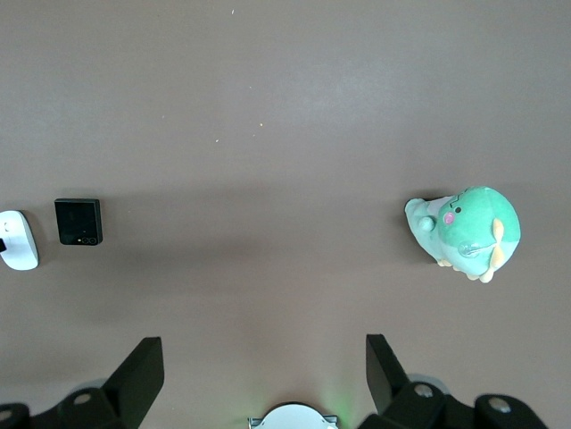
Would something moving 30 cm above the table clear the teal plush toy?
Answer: yes
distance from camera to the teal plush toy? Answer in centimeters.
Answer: ~45.1 cm
